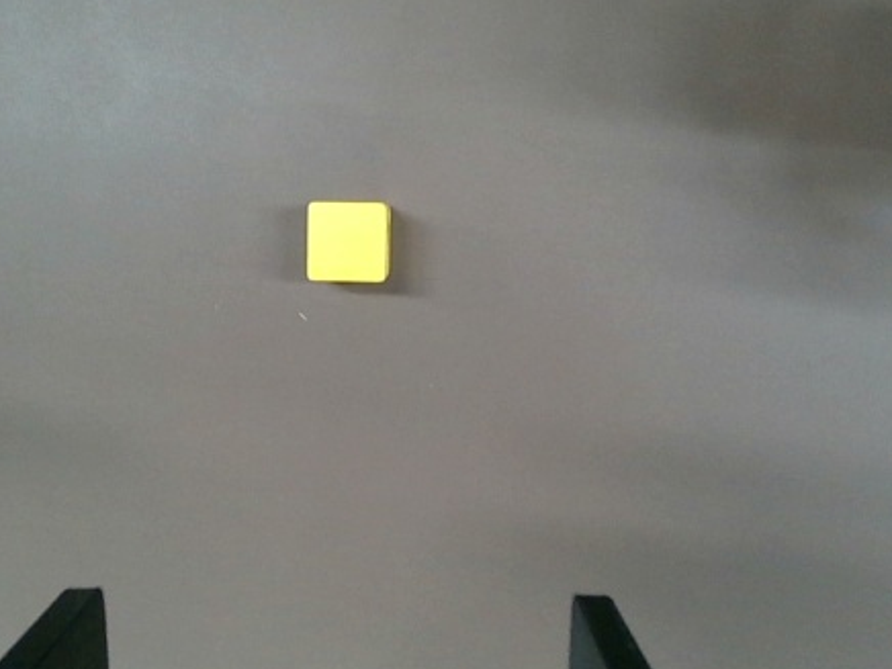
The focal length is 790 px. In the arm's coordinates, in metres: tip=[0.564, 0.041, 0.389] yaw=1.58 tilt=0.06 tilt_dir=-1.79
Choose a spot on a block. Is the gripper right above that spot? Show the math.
Block: at (348, 232)
Where the gripper would land: (410, 355)
Error right in the picture: about -0.035 m
Error up in the picture: about 0.084 m
Picture right, in the arm's axes = (cos(yaw), sin(yaw)) = (cos(1.58), sin(1.58)) = (-0.009, 1.000)
Picture up, in the arm's axes = (-sin(yaw), cos(yaw)) = (-1.000, -0.009)
Move = error right * picture right + error up * picture up = -0.035 * (-0.009, 1.000) + 0.084 * (-1.000, -0.009) = (-0.084, -0.036) m
New position = tip + move = (0.564, 0.041) + (-0.084, -0.036) = (0.480, 0.005) m
Length of the move = sqrt((-0.084)^2 + (-0.036)^2) = 0.091 m
Lined up (within 0.02 m)? 0.091 >= 0.02, so no
